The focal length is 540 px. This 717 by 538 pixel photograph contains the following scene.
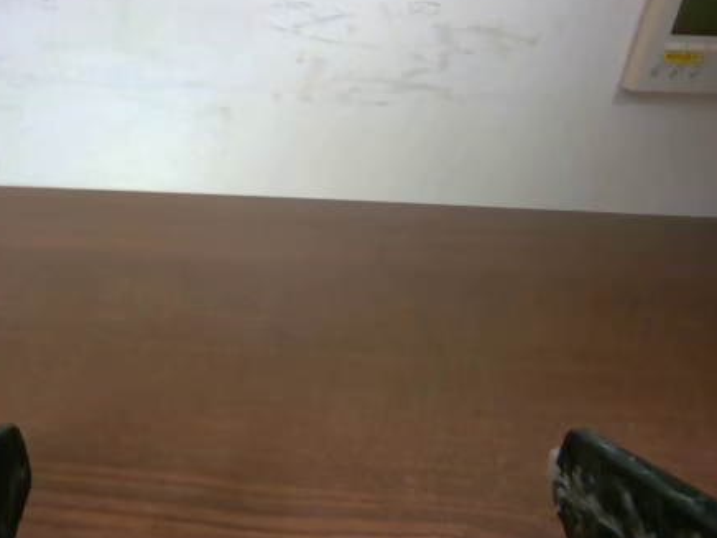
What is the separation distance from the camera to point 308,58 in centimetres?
55.3

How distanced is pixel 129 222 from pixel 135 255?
7.9 centimetres

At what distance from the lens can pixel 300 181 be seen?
24.32 inches

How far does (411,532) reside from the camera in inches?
10.82

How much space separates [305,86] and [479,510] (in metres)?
0.441

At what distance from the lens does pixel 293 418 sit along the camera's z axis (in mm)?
332

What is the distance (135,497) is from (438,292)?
0.996ft

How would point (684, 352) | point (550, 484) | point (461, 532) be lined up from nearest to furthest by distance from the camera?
1. point (461, 532)
2. point (550, 484)
3. point (684, 352)

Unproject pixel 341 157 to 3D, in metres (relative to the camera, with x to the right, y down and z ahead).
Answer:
(-0.021, -0.127, 0.609)

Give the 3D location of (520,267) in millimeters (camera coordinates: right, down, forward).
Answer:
(154, -2, 539)

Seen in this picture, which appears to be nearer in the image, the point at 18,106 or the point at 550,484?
the point at 550,484

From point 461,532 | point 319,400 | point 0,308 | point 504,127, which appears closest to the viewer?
point 461,532

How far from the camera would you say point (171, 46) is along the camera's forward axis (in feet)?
1.737

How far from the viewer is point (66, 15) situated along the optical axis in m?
0.502

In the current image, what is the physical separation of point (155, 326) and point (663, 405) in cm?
36.3

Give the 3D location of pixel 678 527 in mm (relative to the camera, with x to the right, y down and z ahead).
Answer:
(40, 32, 72)

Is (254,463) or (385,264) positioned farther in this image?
(385,264)

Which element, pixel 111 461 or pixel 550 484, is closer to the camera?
pixel 111 461

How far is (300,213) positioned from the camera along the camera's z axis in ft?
1.983

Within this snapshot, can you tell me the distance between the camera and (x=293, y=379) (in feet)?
1.193

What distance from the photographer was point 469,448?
330 millimetres

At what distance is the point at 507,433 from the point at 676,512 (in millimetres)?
287

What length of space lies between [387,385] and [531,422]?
3.68 inches
